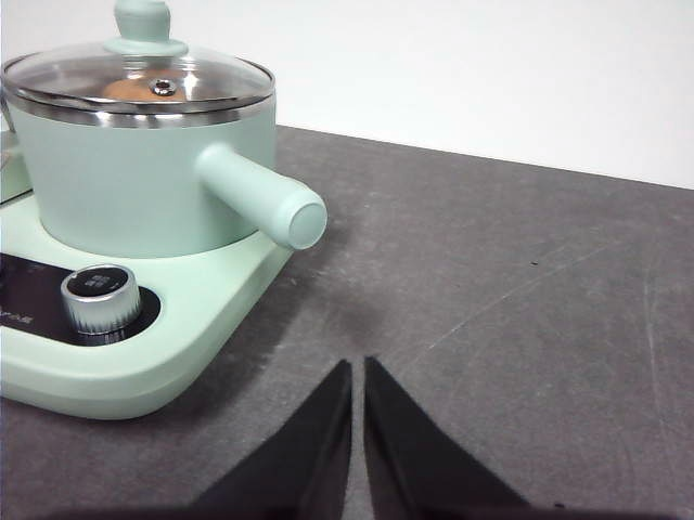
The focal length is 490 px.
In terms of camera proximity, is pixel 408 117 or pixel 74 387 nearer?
pixel 74 387

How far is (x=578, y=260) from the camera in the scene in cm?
46.0

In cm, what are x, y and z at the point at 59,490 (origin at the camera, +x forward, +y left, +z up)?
(22.3, 13.5, -10.6)

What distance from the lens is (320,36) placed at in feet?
2.218

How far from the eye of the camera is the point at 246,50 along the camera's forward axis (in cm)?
70.8

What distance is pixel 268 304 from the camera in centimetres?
35.7

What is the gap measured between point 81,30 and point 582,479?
0.848 m

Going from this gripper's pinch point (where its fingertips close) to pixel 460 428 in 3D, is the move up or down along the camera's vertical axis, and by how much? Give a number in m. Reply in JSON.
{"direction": "down", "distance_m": 0.067}

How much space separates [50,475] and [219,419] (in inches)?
3.14

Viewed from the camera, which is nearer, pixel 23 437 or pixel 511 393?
pixel 23 437

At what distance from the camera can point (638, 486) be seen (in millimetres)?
256

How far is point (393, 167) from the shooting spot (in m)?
0.632

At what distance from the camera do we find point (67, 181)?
0.889 ft

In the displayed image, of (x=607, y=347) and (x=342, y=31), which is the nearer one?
(x=607, y=347)

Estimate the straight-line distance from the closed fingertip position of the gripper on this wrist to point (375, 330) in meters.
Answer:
0.222

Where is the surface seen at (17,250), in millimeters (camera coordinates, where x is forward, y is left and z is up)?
(289, 199, 5)

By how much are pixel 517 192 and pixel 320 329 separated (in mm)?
363

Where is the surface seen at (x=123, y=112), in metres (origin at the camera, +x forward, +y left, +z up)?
(0.250, 0.118, 0.075)

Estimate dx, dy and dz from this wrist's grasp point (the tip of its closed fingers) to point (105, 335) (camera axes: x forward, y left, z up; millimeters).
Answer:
(110, 119, -7)

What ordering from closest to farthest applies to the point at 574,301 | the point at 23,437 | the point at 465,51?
the point at 23,437 < the point at 574,301 < the point at 465,51

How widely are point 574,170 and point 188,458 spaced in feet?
2.052

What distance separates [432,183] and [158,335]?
42.4cm

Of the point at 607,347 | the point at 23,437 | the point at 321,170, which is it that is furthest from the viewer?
the point at 321,170

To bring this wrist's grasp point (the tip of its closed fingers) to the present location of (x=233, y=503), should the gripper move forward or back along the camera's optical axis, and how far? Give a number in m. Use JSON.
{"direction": "back", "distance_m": 0.056}

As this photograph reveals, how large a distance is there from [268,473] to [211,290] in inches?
8.32

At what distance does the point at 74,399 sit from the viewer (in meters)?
0.217

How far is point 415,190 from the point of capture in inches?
22.59
